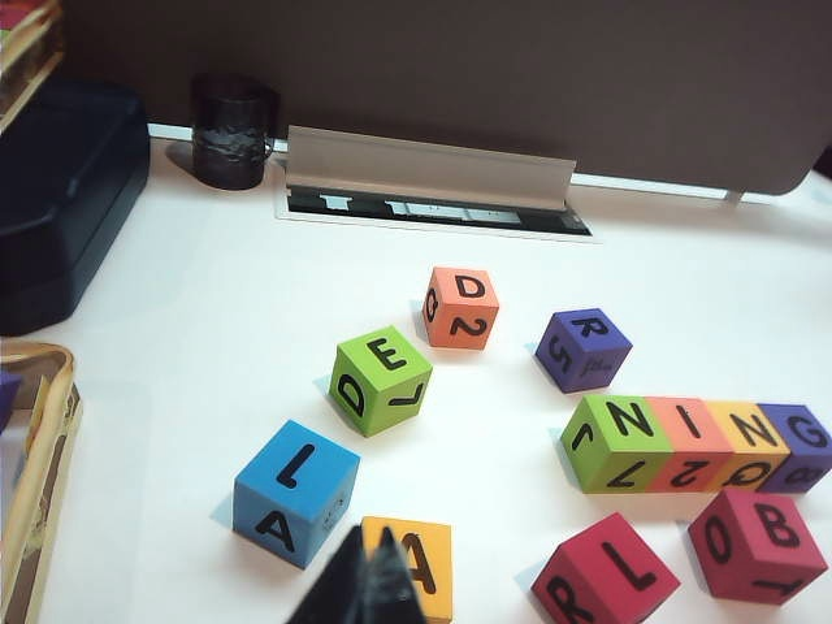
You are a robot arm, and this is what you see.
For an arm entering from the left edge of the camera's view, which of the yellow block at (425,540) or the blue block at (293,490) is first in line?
the blue block
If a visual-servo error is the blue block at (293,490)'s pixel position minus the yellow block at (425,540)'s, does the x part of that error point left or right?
left
